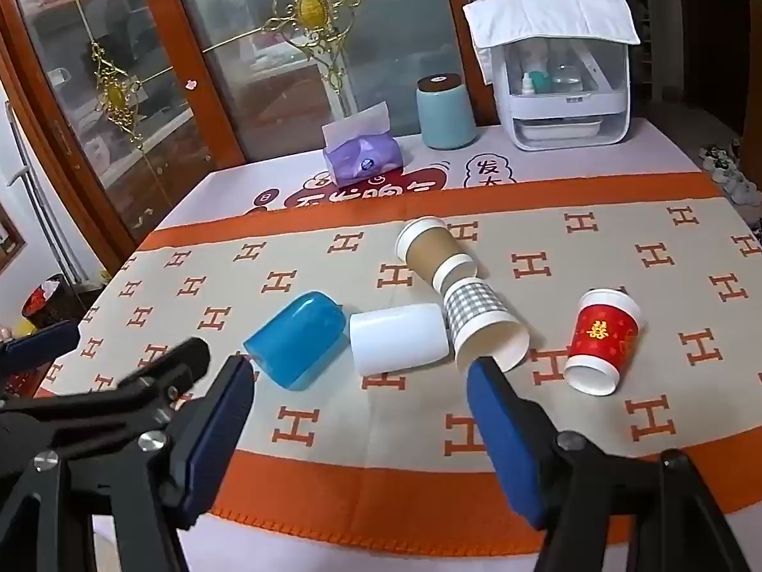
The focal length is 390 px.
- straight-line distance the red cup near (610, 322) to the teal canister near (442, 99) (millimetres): 528
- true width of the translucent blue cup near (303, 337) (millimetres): 109
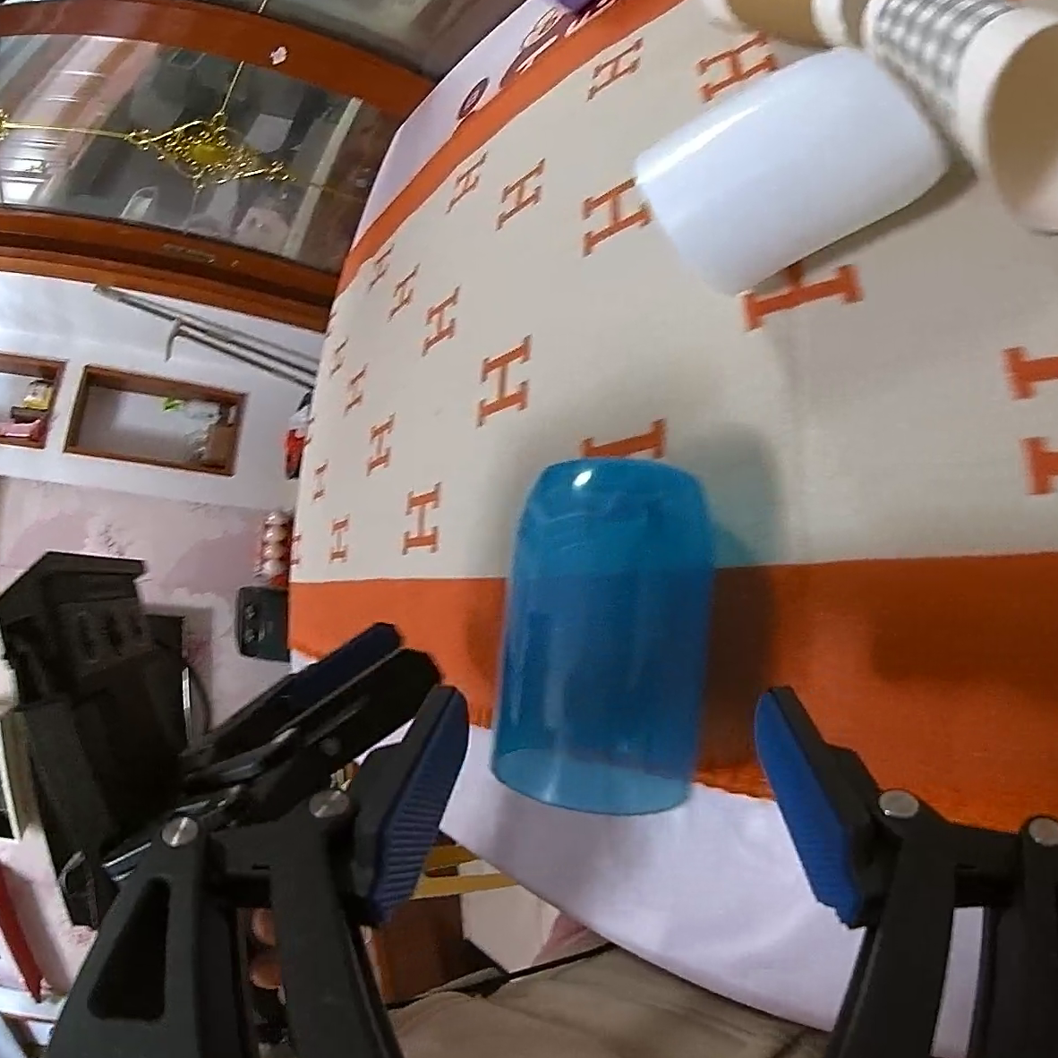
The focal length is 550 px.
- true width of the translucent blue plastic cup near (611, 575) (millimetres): 59
